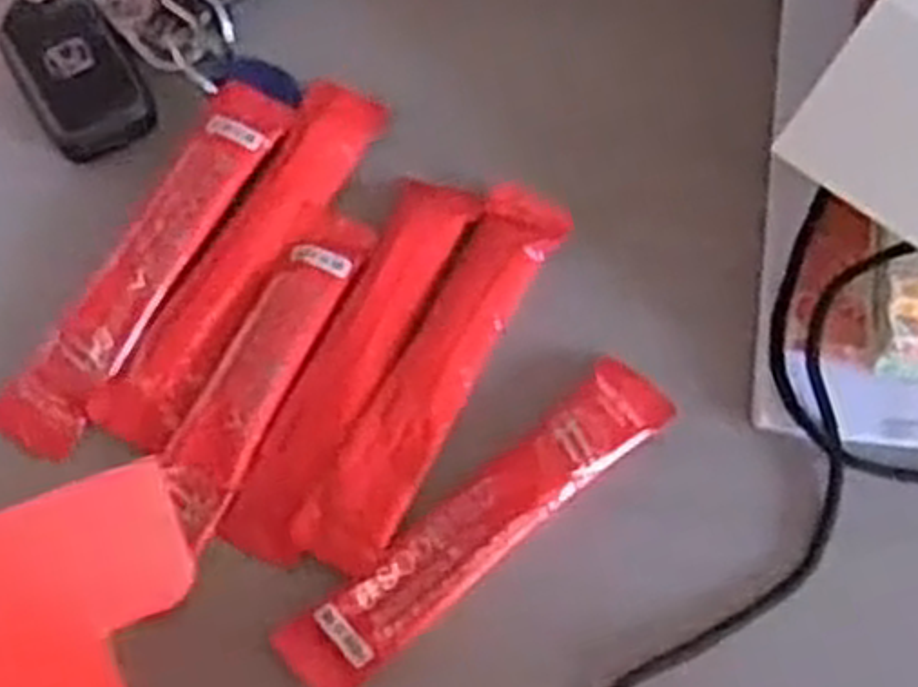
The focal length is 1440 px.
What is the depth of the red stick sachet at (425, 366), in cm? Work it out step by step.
Edge pixels: (539, 197), (323, 563)
Real span ≈ 13.9 cm
Span in the image = √((539 - 323)² + (563 - 197)²) = 425 px
Distance = focal length · real span / span in the image = 1440 · 13.9 / 425 = 47.1 cm
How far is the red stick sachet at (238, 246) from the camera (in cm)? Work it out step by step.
Edge pixels: (357, 91), (115, 438)
Real span ≈ 14.5 cm
Span in the image = √((357 - 115)² + (438 - 91)²) = 423 px
Distance = focal length · real span / span in the image = 1440 · 14.5 / 423 = 49.4 cm
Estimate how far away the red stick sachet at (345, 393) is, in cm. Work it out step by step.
Edge pixels: (447, 185), (251, 556)
Real span ≈ 13.8 cm
Span in the image = √((447 - 251)² + (556 - 185)²) = 420 px
Distance = focal length · real span / span in the image = 1440 · 13.8 / 420 = 47.3 cm
